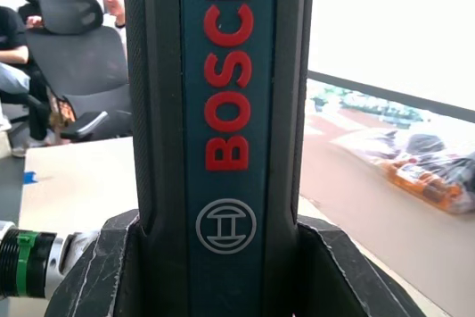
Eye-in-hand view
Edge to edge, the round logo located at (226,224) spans 0.5 inches.
